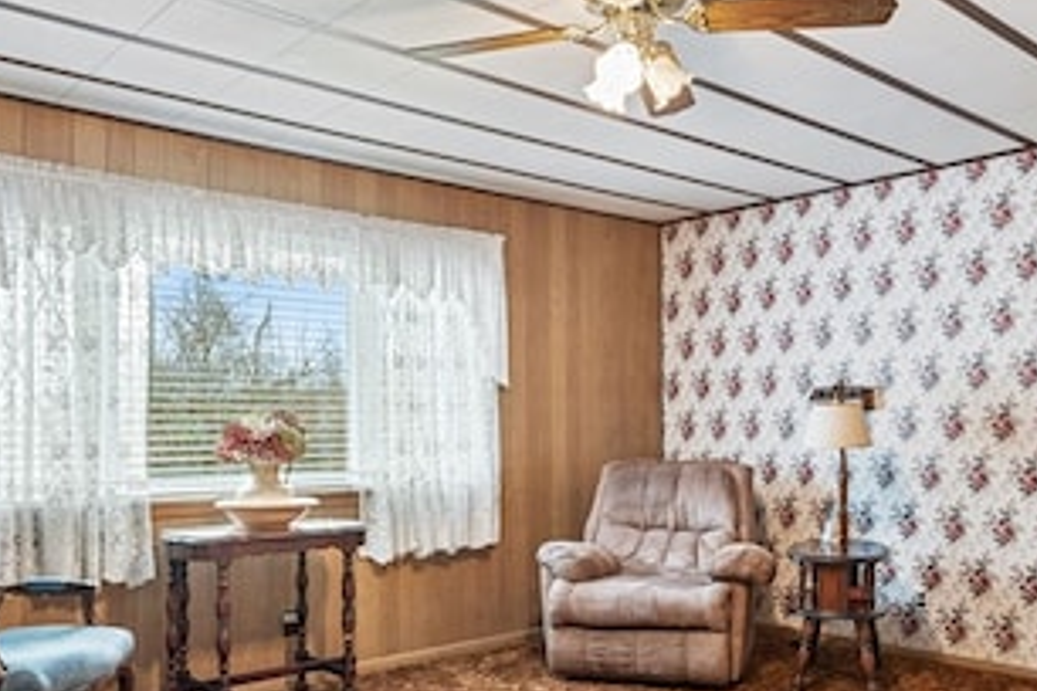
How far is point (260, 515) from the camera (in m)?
3.969
